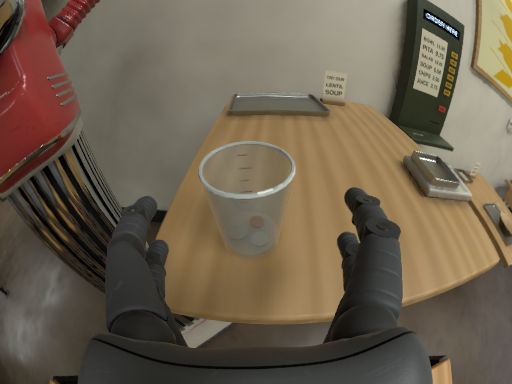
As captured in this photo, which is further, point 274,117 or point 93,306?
point 93,306

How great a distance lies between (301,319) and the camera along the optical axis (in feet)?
0.560

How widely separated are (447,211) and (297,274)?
351mm

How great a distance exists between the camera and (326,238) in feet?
0.799

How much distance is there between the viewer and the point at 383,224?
7.3 cm

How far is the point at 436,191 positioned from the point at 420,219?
0.093 m

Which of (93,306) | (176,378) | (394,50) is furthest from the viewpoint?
(93,306)

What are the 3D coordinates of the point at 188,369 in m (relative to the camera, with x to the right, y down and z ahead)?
(-0.011, 0.030, 0.022)

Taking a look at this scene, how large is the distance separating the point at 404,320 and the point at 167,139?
198.2 cm

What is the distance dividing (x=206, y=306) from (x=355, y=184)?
30.8 centimetres

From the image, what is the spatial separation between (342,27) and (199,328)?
5.507 ft

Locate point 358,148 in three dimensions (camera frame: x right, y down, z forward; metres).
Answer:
(0.252, -0.107, 0.426)

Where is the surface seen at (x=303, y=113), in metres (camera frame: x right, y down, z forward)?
(0.150, -0.248, 0.572)

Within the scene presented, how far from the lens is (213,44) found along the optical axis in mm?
707

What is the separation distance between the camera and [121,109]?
2.991 ft

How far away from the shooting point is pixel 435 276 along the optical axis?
17.5 centimetres

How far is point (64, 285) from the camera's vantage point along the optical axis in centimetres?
99.7

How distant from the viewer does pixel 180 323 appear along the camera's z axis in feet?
2.442

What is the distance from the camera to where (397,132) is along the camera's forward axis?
1.736ft

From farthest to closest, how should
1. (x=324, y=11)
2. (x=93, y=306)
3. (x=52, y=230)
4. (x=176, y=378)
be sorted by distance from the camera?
(x=93, y=306)
(x=324, y=11)
(x=52, y=230)
(x=176, y=378)

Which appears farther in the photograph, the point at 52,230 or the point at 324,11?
the point at 324,11

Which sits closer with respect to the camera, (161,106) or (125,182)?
(161,106)

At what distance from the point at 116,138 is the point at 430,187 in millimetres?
1536
